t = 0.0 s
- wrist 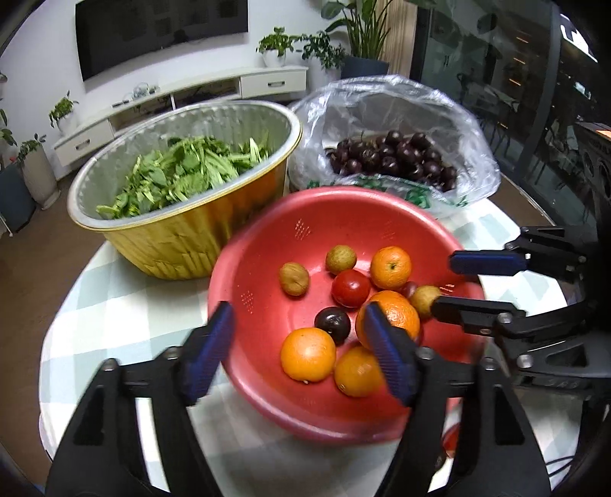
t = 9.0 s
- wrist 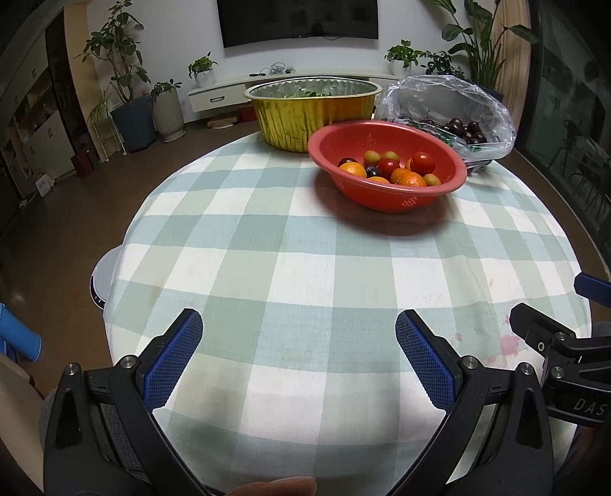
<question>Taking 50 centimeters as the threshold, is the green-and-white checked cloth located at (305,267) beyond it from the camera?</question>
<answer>No</answer>
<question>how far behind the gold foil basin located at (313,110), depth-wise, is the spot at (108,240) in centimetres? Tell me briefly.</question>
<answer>By about 74.7 centimeters.</answer>
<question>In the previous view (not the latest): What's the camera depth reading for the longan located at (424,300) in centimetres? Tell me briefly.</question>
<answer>I'd say 15.8 centimeters.</answer>
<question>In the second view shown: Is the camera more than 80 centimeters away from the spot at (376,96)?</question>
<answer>No</answer>
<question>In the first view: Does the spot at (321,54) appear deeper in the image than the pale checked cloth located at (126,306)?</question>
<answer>Yes</answer>
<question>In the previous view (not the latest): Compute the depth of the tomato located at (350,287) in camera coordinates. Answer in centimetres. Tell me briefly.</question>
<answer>Close to 17.7 centimeters.</answer>
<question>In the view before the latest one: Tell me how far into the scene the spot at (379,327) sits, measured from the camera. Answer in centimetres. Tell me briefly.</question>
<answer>About 9.7 centimeters.</answer>
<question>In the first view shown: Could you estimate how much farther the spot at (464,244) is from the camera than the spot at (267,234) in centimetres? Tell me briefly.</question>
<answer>Looks like 6.4 centimeters.</answer>
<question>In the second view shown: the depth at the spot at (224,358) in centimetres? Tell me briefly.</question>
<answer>I'd estimate 15.7 centimeters.</answer>
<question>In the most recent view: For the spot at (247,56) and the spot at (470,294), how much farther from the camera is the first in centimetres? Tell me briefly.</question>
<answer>Roughly 139.2 centimeters.</answer>
